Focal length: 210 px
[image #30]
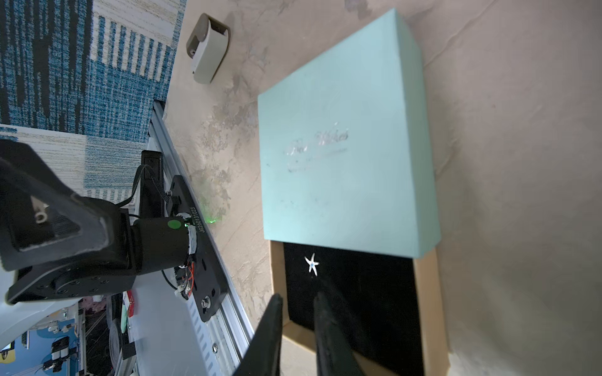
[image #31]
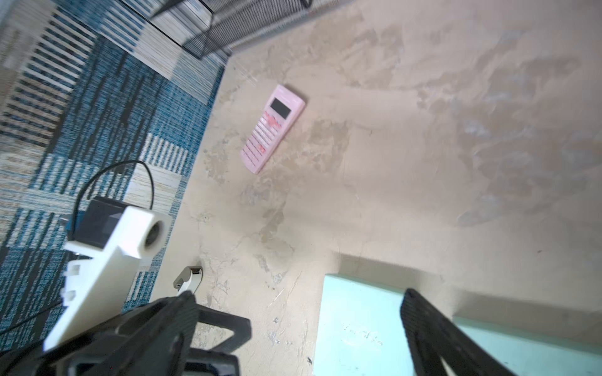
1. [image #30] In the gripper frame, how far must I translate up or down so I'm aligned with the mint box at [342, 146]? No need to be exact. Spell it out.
up by sixty millimetres
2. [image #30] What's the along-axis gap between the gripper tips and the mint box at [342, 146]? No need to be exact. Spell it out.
thirty-two millimetres
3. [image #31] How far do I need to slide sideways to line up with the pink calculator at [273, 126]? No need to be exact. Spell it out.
left by forty-seven millimetres
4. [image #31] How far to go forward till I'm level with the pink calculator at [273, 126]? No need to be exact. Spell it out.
three hundred forty millimetres
